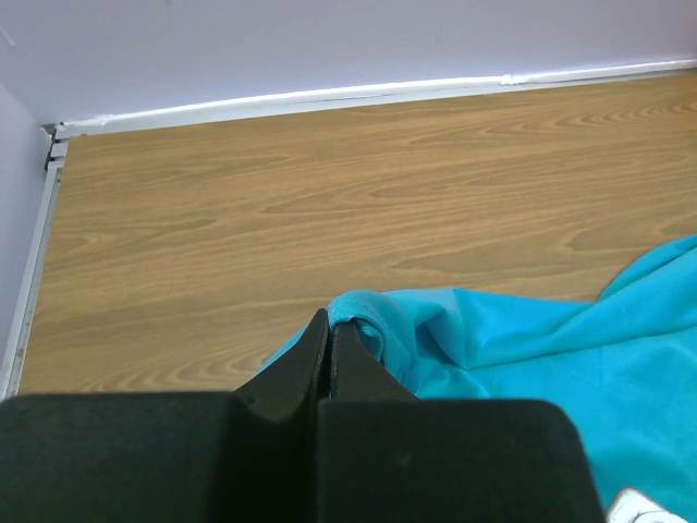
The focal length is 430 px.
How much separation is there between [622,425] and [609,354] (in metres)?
0.062

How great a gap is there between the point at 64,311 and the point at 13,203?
0.163 metres

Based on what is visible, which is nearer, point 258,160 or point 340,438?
point 340,438

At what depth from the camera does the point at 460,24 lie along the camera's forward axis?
1.649ft

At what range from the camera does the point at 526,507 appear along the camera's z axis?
0.028m

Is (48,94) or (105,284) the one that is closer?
(105,284)

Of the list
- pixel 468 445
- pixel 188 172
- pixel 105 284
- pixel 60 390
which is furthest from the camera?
pixel 188 172

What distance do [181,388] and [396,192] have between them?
11.74 inches

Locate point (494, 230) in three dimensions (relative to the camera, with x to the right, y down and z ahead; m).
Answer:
(0.155, -0.039, 0.459)

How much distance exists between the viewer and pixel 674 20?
54.0cm

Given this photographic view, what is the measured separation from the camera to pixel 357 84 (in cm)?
55.6

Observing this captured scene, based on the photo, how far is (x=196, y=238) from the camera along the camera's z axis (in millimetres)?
453

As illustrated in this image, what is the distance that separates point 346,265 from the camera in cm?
43.9

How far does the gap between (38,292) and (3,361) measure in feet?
0.228

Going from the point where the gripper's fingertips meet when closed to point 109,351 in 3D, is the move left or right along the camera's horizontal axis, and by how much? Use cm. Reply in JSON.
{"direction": "left", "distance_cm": 22.0}

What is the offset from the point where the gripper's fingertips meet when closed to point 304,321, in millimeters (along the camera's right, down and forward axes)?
(-39, 34, 261)

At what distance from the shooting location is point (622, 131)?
52.7 centimetres

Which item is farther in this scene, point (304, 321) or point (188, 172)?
point (188, 172)

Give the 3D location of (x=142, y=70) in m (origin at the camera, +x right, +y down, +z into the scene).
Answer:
(-0.247, -0.232, 0.498)

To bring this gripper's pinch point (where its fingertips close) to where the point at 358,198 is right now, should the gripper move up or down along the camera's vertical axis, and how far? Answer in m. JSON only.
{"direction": "up", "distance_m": 0.094}

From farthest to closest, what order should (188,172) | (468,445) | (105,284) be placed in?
(188,172) → (105,284) → (468,445)

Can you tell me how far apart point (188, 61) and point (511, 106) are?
1.317ft

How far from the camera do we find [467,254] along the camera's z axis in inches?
17.51

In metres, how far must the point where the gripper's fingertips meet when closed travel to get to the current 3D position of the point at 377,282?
0.282

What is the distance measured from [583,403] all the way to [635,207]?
242mm

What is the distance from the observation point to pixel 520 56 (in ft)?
1.814

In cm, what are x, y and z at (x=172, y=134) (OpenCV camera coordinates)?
(-22.0, -16.2, 52.1)
